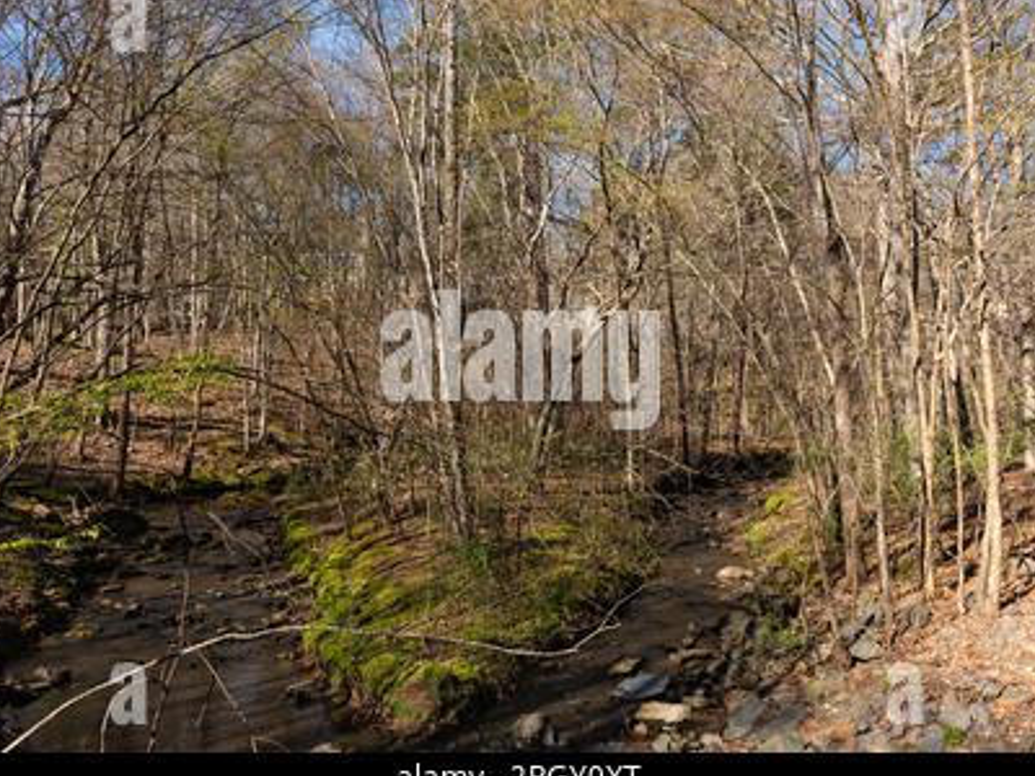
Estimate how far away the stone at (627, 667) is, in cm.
808.2
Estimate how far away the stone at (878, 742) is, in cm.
612.1
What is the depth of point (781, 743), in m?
6.293
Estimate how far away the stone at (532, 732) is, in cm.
683.6
